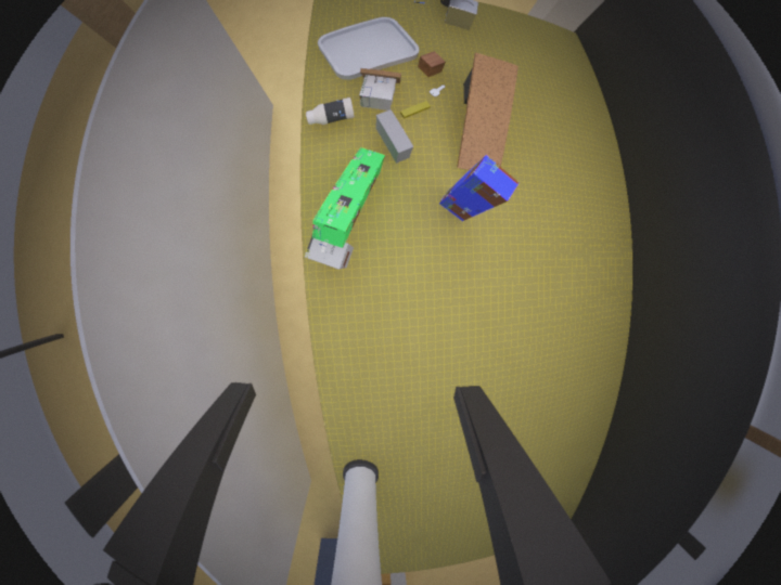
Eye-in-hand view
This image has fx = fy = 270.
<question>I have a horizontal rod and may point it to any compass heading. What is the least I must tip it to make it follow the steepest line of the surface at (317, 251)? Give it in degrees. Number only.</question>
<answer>0</answer>
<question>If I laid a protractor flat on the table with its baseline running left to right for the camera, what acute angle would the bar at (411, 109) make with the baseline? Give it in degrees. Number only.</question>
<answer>30</answer>
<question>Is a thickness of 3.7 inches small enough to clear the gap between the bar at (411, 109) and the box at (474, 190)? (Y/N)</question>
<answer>Y</answer>
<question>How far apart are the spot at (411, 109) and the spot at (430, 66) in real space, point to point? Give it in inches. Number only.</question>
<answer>4.8</answer>
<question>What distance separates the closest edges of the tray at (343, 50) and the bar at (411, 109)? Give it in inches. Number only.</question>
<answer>5.2</answer>
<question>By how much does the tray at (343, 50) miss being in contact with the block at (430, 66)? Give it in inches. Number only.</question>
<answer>1.0</answer>
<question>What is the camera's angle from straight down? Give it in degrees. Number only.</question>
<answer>7</answer>
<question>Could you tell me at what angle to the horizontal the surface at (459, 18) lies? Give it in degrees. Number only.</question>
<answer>90</answer>
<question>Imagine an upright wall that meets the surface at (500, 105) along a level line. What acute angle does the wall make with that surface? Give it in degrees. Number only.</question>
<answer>62</answer>
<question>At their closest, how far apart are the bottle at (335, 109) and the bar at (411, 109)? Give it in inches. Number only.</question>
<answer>3.9</answer>
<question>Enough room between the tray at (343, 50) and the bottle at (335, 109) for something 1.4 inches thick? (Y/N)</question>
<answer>Y</answer>
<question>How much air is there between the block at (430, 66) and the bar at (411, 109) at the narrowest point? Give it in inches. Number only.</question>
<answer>3.2</answer>
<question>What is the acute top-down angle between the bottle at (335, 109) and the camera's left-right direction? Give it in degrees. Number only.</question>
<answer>13</answer>
